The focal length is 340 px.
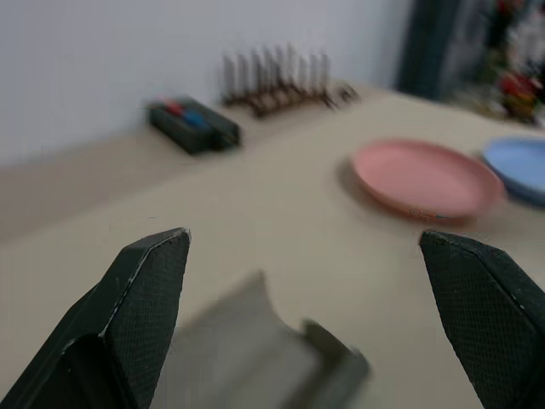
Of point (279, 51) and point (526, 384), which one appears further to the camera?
point (279, 51)

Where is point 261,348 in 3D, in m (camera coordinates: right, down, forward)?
(-0.010, 0.104, 0.241)

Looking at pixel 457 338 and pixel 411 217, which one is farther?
pixel 411 217

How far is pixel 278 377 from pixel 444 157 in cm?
41.8

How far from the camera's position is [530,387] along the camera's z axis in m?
0.062

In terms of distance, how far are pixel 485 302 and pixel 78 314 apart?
0.082 metres

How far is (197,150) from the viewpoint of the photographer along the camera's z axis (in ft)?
1.655

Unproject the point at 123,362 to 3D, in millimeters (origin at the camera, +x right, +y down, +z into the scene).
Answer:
(-28, 29, 61)

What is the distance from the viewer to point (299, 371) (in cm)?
22.9

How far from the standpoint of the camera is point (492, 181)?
1.419 feet

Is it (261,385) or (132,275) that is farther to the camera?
(261,385)

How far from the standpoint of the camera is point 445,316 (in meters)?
0.089

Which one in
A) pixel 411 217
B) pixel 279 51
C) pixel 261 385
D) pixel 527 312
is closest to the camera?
pixel 527 312

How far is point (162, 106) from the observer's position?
55.7cm

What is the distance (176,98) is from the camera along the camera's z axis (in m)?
0.596

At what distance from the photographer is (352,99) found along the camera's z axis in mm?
731

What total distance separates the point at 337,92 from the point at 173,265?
73.9 cm

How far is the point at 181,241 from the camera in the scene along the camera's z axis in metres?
0.098

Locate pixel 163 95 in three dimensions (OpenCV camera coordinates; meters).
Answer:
(-0.198, -0.194, 0.583)

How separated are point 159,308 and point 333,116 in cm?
62.6

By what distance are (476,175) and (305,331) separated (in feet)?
1.154

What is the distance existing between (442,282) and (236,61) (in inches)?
26.35

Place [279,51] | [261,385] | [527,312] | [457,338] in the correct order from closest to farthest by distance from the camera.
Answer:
[527,312], [457,338], [261,385], [279,51]
